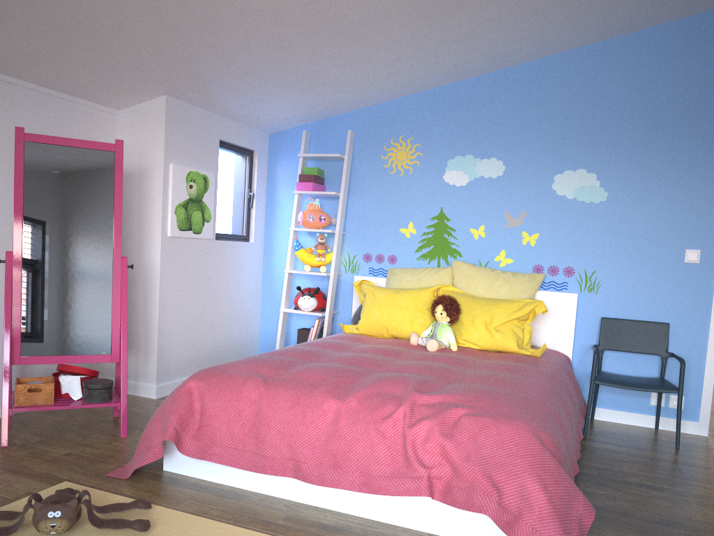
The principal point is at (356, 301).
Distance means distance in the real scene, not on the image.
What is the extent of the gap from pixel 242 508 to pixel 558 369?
1.92 meters

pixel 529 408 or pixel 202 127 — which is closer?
pixel 529 408

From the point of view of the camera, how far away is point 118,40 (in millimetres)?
2916

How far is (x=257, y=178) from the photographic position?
4.70m

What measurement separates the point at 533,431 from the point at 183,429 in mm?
1364

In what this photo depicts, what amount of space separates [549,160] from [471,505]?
2.72 meters

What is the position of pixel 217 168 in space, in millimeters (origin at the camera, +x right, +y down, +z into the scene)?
(-952, -912, 4225)

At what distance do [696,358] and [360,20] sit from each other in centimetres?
279

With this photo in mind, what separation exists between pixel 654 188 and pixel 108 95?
3.32 m

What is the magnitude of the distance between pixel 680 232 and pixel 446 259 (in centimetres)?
147

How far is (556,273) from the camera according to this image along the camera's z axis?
4.06 metres

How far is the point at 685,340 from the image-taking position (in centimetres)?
379

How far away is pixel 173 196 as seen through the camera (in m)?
3.80

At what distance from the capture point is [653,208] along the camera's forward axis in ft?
12.5

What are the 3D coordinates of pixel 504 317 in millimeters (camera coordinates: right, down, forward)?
(841, 91, 3523)

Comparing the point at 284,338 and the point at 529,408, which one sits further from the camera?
the point at 284,338

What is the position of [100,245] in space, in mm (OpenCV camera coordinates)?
(-1303, -287, 3132)

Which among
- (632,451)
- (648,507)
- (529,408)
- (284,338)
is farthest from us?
(284,338)

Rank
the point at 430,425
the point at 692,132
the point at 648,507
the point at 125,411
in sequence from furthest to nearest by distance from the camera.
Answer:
the point at 692,132 > the point at 125,411 > the point at 648,507 > the point at 430,425

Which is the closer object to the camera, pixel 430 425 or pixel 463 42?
pixel 430 425

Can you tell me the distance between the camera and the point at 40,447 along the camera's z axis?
286cm

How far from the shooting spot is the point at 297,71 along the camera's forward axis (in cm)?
362

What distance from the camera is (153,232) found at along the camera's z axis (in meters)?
3.77
